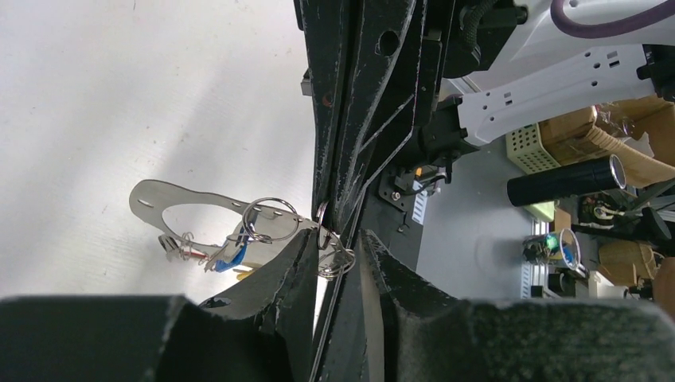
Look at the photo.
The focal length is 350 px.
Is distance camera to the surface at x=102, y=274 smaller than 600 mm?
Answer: Yes
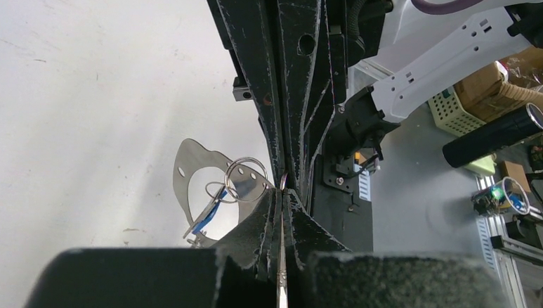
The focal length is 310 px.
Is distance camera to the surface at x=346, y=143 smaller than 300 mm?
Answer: No
